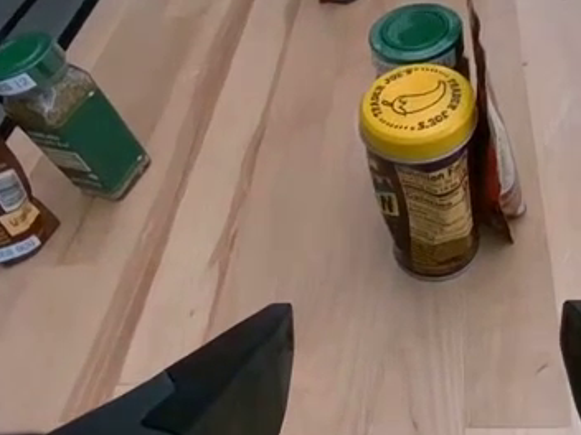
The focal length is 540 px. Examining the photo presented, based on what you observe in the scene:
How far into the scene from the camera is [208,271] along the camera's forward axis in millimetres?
333

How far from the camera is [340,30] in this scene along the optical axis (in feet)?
1.472

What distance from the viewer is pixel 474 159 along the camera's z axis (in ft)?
0.744

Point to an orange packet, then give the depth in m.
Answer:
(494,130), 0.220 m

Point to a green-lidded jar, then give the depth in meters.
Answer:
[413, 35], 0.244 meters

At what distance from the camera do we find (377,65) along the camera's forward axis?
25.3 centimetres

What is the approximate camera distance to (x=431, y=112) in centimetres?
20.7

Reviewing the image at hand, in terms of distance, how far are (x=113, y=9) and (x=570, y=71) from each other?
1.481ft

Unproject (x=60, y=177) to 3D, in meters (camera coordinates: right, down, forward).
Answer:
(-0.169, -0.030, 0.431)

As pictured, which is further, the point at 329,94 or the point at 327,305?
the point at 329,94

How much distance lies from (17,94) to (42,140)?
3.6 cm

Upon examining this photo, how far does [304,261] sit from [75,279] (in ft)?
0.495

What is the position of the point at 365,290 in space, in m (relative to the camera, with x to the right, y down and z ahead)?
(0.042, 0.041, 0.291)

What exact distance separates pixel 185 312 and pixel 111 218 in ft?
0.344

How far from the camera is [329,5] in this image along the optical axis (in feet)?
1.563

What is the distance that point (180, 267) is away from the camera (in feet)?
1.118

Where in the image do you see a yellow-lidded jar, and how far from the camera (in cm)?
[420,165], 21.3 cm

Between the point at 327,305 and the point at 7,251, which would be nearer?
the point at 327,305

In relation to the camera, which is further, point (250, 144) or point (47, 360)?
point (250, 144)

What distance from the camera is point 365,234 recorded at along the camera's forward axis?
0.314 metres
